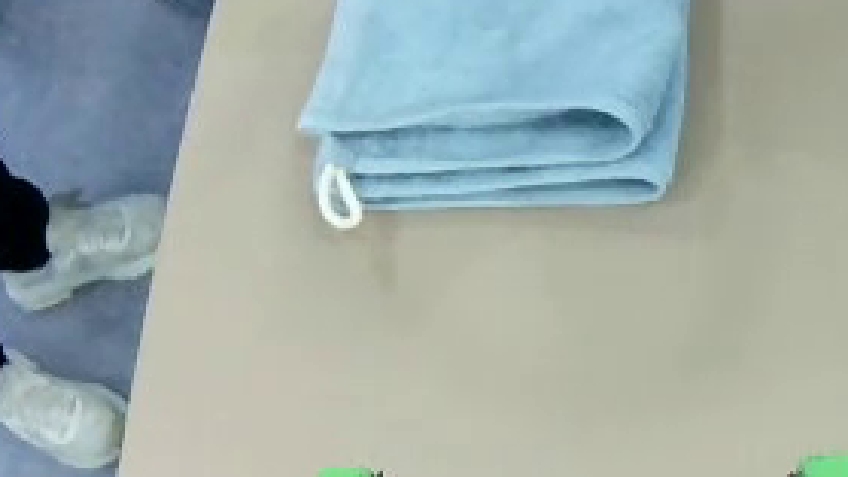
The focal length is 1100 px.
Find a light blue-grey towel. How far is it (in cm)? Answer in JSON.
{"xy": [509, 41], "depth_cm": 53.0}
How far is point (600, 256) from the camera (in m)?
0.49
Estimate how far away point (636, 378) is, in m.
0.47
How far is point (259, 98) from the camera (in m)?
0.55
